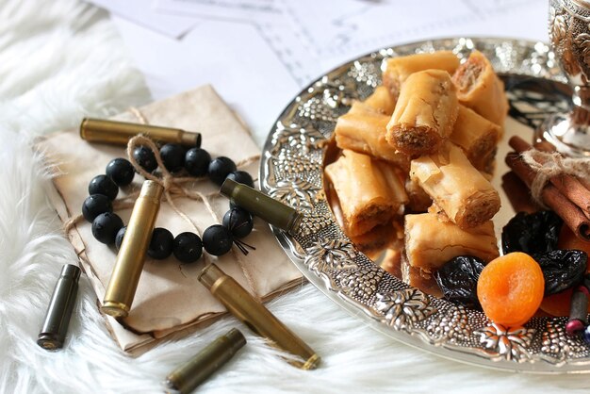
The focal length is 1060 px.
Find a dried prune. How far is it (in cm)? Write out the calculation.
Position in the image: (532, 233)
Opposite edges: (502, 241), (563, 223)
Size in pixels = √((563 − 502)² + (241 − 223)²) = 64 px
Physical size ≈ 2.9 cm
Depth = focal length × physical size ÷ size in pixels = 1060 × 2.9 ÷ 64 = 48.0 cm
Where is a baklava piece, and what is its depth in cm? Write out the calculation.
Position in the image: (445, 241)
Opposite edges: (405, 240), (496, 242)
Size in pixels = √((496 − 405)² + (242 − 240)²) = 91 px
Physical size ≈ 4.0 cm
Depth = focal length × physical size ÷ size in pixels = 1060 × 4.0 ÷ 91 = 46.6 cm
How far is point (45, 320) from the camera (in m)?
0.453
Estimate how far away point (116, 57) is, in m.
0.614
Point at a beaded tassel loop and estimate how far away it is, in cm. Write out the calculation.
Position in the image: (172, 188)
Opposite edges: (91, 181), (252, 219)
Size in pixels = √((252 − 91)² + (219 − 181)²) = 165 px
Physical size ≈ 7.8 cm
Depth = focal length × physical size ÷ size in pixels = 1060 × 7.8 ÷ 165 = 50.1 cm
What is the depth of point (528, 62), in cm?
59.2
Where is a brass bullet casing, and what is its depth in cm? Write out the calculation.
Position in the image: (133, 252)
Opposite edges: (113, 316), (155, 182)
Size in pixels = √((155 − 113)² + (316 − 182)²) = 140 px
Physical size ≈ 6.0 cm
Depth = focal length × physical size ÷ size in pixels = 1060 × 6.0 ÷ 140 = 45.4 cm
